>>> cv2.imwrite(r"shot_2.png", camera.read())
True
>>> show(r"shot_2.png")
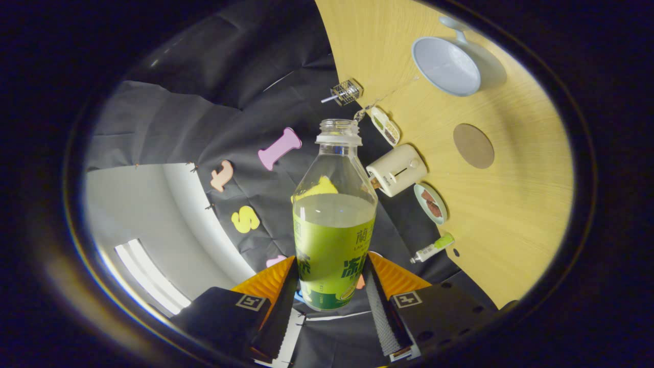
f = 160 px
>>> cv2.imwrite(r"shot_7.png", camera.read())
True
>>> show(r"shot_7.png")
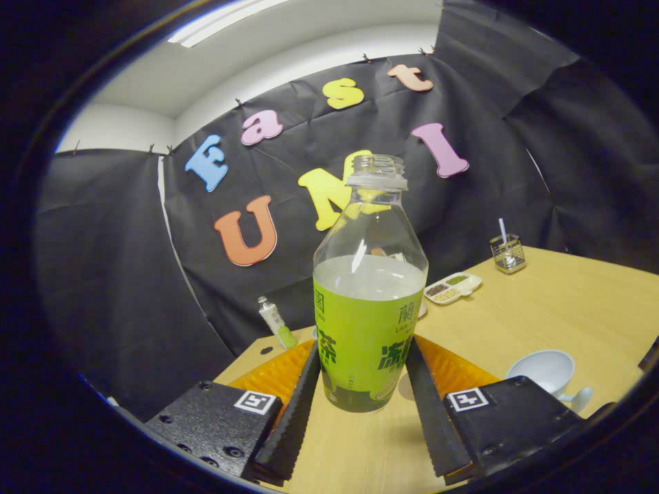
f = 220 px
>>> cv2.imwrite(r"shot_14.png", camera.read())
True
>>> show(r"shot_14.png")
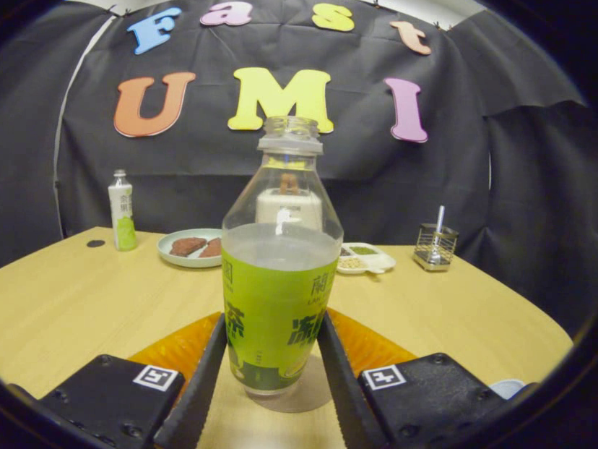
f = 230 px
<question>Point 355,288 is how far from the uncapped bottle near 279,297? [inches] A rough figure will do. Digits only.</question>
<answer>13</answer>
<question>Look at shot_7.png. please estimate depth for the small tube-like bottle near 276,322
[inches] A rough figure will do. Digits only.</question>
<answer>24</answer>
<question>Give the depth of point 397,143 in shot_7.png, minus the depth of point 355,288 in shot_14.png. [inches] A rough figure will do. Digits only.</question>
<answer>17</answer>
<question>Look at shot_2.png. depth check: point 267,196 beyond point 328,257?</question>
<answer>yes</answer>
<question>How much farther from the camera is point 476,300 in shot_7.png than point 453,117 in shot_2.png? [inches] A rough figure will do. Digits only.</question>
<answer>8</answer>
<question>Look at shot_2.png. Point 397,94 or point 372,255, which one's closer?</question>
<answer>point 372,255</answer>
